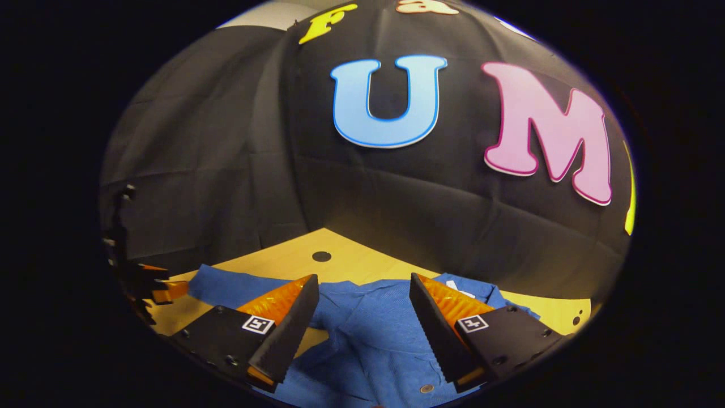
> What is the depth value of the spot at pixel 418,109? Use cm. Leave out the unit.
33.2
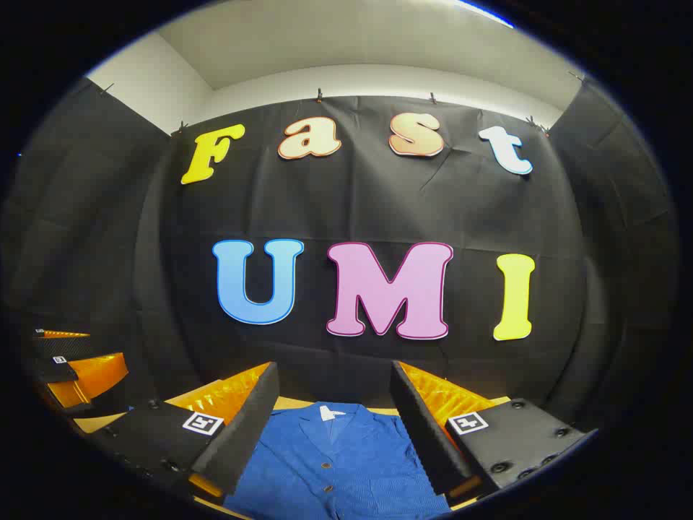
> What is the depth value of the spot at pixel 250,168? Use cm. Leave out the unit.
74.9
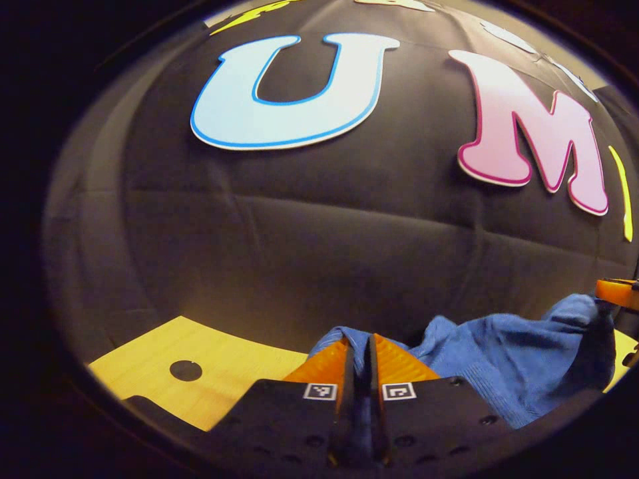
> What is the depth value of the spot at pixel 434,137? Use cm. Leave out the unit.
20.1
